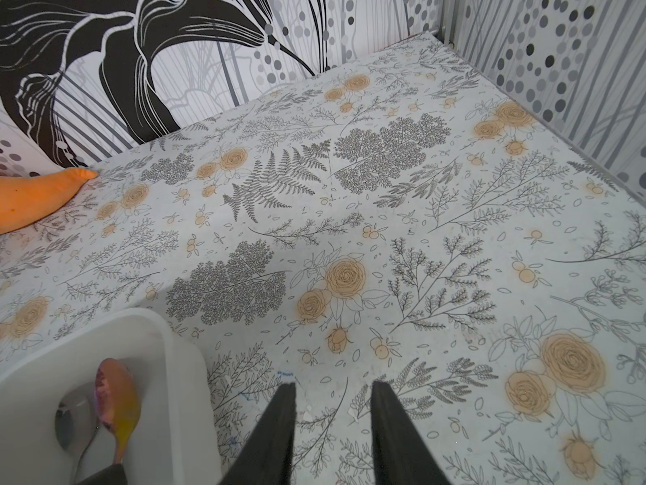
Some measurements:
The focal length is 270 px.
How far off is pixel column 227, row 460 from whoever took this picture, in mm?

~207 mm

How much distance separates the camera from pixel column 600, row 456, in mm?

~163 mm

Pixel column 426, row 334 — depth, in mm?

~220 mm

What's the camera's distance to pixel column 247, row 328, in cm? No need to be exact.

~26 cm

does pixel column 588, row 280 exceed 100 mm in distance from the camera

yes

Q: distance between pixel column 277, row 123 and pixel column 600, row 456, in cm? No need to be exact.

~44 cm

